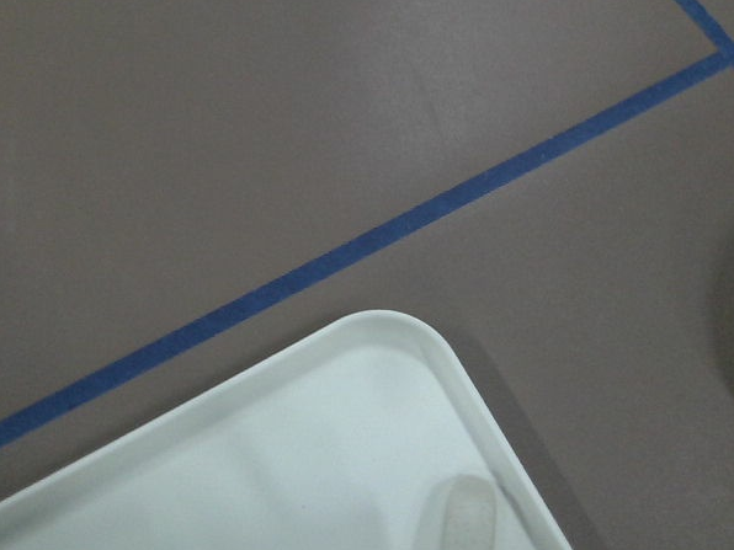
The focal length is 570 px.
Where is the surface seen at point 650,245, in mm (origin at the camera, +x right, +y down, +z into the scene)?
(122, -13, 246)

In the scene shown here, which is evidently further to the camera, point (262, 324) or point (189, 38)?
point (189, 38)

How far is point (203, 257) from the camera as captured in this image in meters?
0.243

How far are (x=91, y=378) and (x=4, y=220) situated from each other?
81 millimetres

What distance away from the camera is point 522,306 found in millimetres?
238

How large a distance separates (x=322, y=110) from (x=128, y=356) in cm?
13.6

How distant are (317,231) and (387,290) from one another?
0.040 metres

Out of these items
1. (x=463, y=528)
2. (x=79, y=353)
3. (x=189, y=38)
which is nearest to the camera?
(x=463, y=528)

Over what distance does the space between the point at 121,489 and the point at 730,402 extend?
0.789ft

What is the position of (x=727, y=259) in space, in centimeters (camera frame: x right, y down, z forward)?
(15.5, -0.7, 24.5)

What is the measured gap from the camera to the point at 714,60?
10.75 inches

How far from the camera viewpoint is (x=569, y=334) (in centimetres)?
23.5

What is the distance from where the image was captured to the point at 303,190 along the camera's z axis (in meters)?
0.252

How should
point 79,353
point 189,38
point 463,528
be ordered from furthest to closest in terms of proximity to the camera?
1. point 189,38
2. point 79,353
3. point 463,528

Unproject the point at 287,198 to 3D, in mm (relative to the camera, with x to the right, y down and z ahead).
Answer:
(-35, -33, 251)

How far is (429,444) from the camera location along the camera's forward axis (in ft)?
0.725

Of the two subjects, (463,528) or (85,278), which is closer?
(463,528)

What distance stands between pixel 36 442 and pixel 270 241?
12.0 centimetres

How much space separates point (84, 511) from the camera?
21.2cm

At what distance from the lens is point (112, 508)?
21.3cm

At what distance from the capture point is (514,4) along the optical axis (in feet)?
0.922

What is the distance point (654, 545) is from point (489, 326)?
102mm

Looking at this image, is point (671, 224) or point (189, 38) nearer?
point (671, 224)
